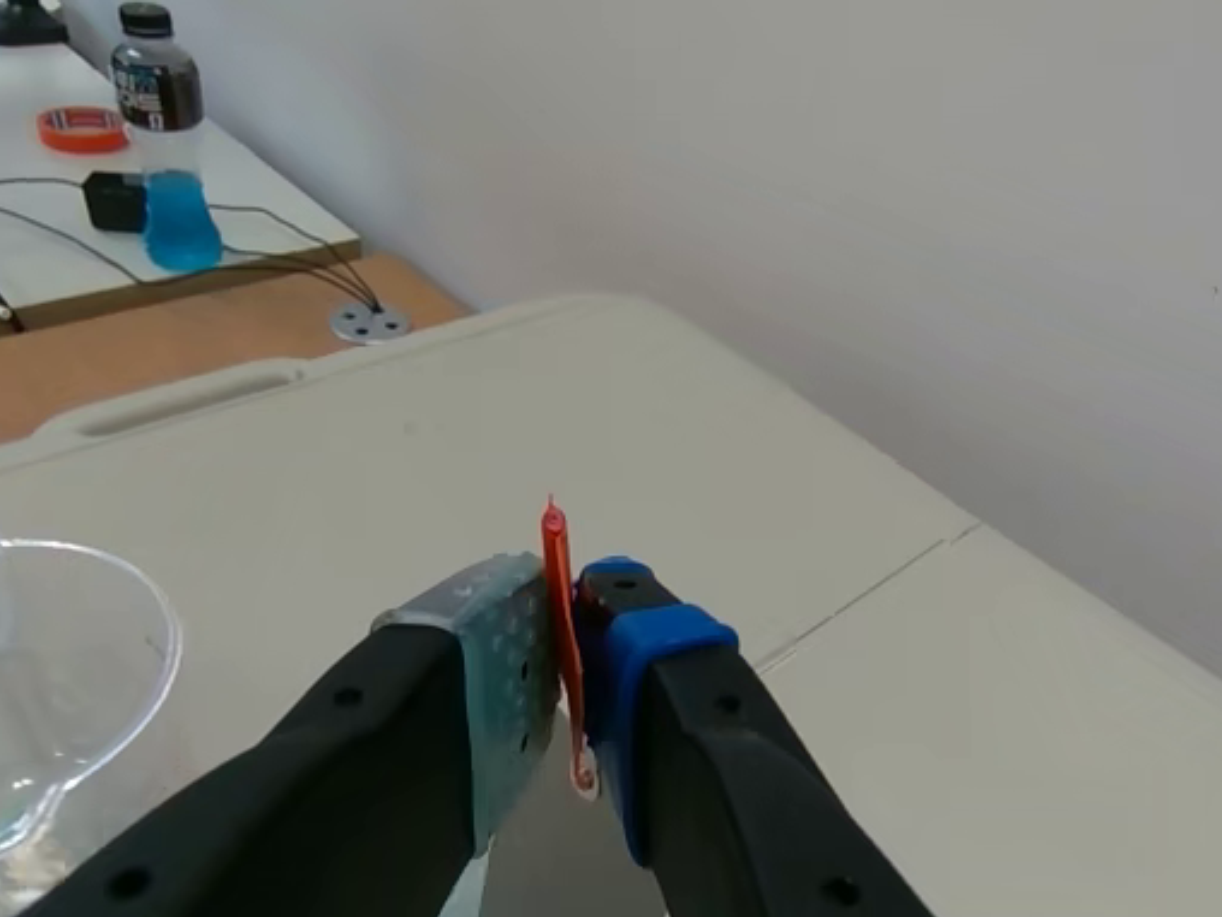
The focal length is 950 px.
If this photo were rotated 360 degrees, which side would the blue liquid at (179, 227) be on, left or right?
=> left
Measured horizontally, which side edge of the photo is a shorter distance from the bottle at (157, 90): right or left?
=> left
